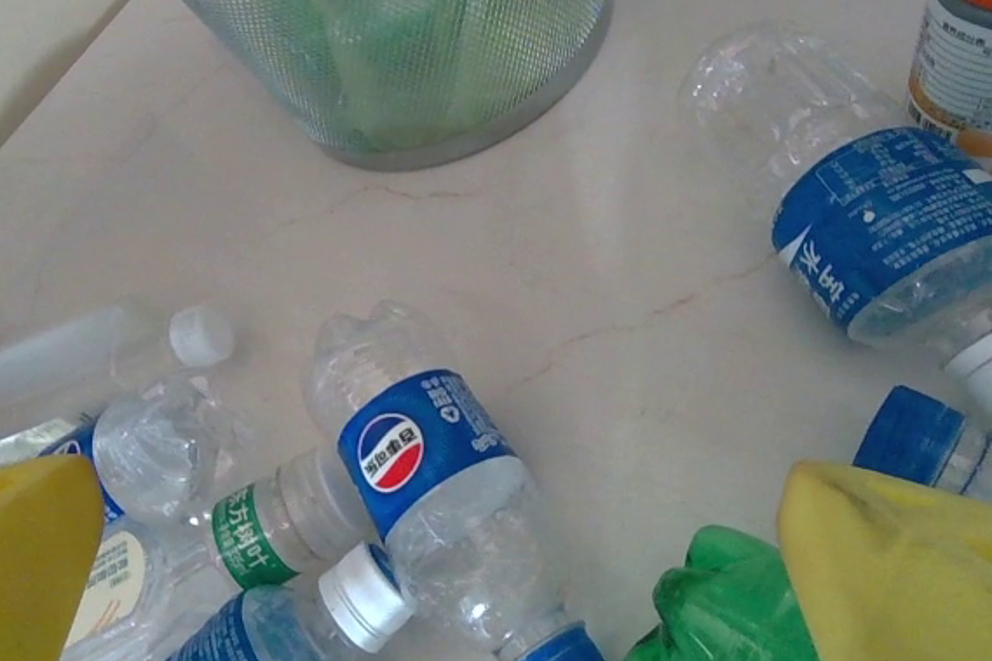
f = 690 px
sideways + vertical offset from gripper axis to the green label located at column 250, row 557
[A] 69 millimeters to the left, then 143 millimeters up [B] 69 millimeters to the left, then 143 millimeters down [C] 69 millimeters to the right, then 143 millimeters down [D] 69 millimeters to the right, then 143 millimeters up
[B]
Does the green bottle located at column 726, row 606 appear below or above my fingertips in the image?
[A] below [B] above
[A]
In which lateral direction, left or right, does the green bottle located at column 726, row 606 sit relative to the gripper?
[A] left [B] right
[B]
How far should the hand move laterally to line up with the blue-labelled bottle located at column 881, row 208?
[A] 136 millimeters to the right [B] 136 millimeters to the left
[A]
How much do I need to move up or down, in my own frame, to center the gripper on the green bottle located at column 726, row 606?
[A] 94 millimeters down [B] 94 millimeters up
[A]
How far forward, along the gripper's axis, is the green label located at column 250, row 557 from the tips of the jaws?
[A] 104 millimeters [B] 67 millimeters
[A]
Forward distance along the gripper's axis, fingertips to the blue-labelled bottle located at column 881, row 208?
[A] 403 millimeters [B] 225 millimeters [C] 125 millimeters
[C]
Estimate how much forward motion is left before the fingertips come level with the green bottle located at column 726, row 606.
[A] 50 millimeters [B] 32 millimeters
[A]
